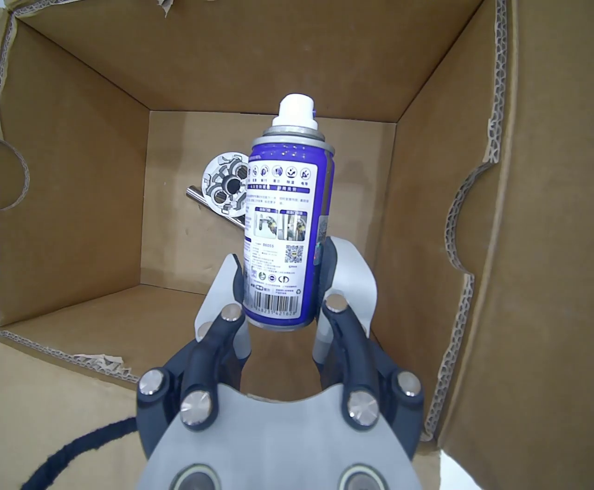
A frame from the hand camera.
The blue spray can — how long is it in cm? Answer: 11.1
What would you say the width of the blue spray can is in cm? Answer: 3.9
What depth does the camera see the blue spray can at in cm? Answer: 9.8
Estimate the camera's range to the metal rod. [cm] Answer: 25.1
